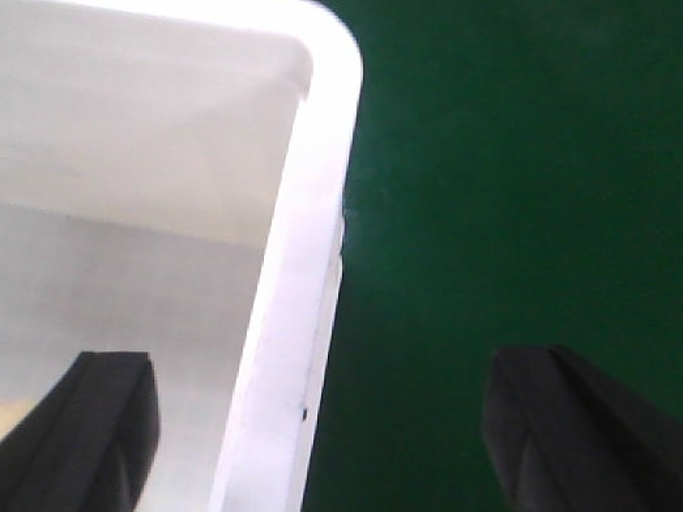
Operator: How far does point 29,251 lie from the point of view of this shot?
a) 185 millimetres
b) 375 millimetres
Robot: b
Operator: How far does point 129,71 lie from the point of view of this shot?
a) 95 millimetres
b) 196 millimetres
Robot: b
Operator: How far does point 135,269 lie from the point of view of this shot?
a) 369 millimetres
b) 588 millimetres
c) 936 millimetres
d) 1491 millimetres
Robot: a
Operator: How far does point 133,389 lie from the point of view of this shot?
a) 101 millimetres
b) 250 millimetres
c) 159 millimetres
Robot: a
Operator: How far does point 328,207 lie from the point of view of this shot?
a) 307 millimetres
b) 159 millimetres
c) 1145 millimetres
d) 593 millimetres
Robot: b
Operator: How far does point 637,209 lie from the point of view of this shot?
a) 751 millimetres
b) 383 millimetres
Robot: b
